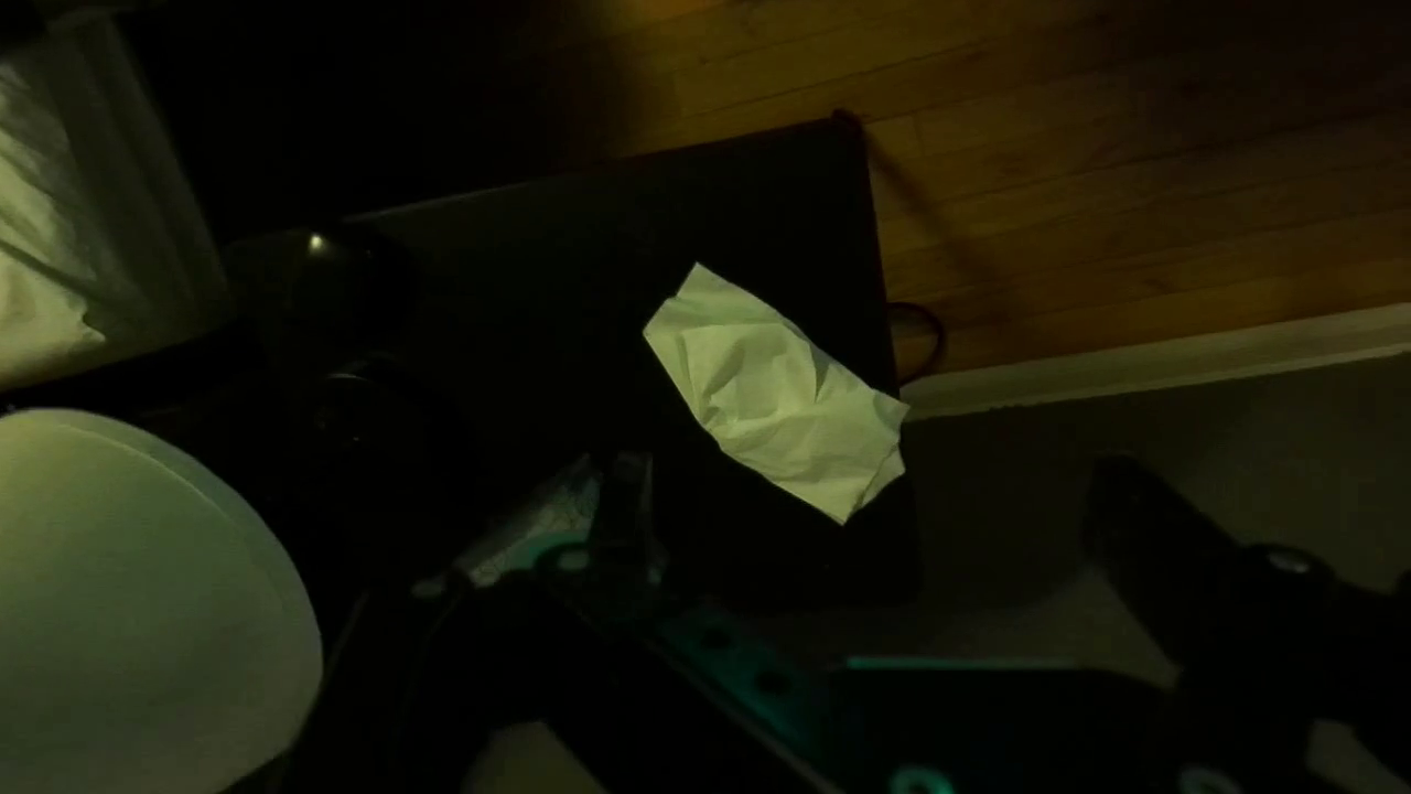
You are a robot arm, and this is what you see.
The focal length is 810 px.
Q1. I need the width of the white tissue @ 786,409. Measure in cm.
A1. 11.0 cm.

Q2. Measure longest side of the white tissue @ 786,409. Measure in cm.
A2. 21.9 cm.

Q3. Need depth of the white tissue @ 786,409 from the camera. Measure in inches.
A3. 24.2 in.

